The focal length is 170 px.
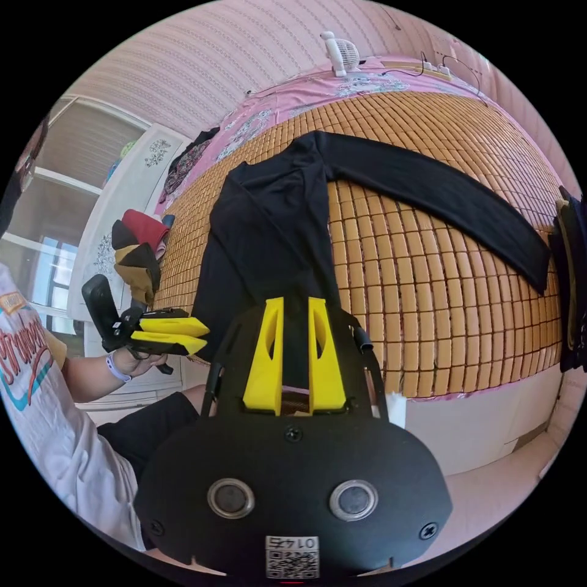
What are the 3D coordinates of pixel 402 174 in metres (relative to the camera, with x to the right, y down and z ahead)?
(0.203, -0.226, 0.225)

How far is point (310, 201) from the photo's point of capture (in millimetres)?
302

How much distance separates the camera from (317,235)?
0.29m

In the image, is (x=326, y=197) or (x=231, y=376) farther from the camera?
(x=326, y=197)

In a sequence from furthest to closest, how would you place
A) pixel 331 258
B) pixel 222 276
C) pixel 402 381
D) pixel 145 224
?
1. pixel 145 224
2. pixel 222 276
3. pixel 331 258
4. pixel 402 381

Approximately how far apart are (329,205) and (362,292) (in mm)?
181

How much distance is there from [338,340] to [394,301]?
0.19 meters

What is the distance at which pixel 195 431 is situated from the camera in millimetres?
41

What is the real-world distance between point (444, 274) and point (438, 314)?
2.35 inches

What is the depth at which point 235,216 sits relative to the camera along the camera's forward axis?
0.41m

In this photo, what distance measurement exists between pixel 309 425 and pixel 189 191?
107.3cm

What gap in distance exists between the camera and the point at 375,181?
0.814 feet

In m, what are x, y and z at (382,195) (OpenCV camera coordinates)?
(0.162, -0.183, 0.247)

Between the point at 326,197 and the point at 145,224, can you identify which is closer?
the point at 326,197

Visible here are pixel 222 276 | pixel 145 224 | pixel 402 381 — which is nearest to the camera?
pixel 402 381

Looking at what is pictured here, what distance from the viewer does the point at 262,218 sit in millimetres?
357

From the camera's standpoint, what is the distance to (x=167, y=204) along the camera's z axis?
0.93 m

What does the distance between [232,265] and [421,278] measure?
37.8 cm

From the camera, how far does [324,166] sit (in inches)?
12.11

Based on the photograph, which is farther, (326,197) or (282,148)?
(282,148)

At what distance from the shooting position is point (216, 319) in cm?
37.6

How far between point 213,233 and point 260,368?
49.9 cm

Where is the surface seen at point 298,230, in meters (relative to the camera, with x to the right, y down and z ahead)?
(0.012, -0.126, 0.307)
